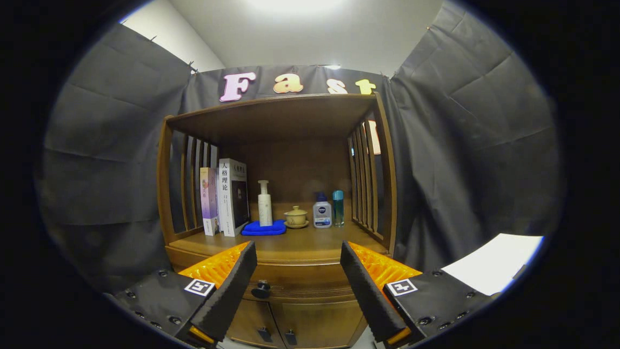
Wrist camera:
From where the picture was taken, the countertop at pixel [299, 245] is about 0.419 metres away.
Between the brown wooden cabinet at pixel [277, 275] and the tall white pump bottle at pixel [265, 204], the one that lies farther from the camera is the tall white pump bottle.
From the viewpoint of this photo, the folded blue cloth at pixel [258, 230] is 0.507 metres away.
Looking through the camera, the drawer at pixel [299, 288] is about 0.300 metres away.
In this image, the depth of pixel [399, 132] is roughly 1.301 metres.
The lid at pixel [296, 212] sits 0.594 metres from the camera.
